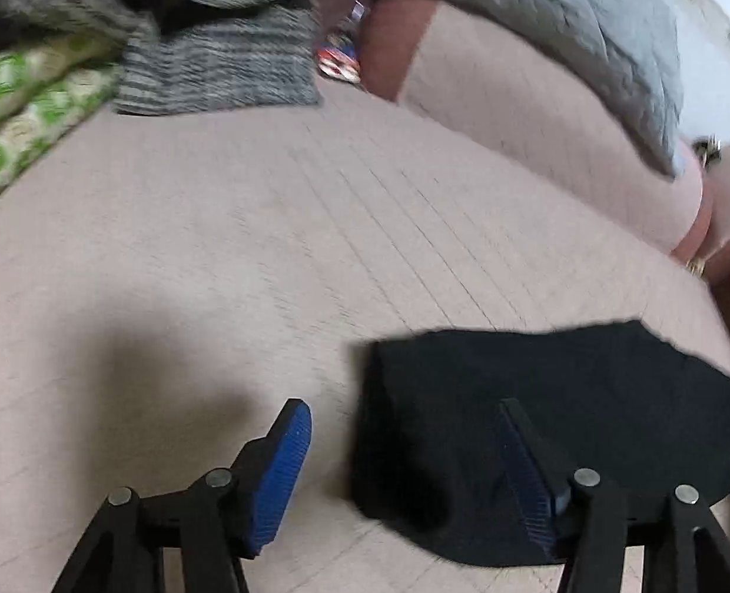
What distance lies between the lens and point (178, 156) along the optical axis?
26.9cm

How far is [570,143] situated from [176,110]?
1.808ft

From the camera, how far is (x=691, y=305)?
1.502 feet

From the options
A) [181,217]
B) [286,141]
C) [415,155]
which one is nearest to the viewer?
[181,217]

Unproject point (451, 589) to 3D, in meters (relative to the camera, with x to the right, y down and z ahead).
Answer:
(0.041, 0.152, 0.139)

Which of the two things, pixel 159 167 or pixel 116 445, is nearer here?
pixel 116 445

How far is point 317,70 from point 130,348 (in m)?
0.46

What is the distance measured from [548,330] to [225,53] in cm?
45.3

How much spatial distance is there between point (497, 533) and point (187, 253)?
244 mm

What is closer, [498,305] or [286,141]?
[498,305]

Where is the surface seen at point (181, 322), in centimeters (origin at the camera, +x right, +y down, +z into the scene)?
(-10.6, 1.4, 18.9)

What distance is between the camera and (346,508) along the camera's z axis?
156 millimetres

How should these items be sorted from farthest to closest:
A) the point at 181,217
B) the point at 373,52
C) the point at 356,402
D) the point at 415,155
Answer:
the point at 373,52, the point at 415,155, the point at 181,217, the point at 356,402

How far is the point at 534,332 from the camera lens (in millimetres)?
272

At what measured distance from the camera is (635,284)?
399mm

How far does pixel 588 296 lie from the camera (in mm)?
336

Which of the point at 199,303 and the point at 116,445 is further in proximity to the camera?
the point at 199,303

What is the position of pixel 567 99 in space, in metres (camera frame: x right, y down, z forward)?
(0.305, -0.314, 0.439)

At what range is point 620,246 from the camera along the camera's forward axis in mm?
451

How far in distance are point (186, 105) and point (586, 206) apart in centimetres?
58.4

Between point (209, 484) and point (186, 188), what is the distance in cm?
24.2

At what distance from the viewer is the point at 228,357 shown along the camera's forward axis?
18.7cm

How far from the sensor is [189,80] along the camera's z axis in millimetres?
315
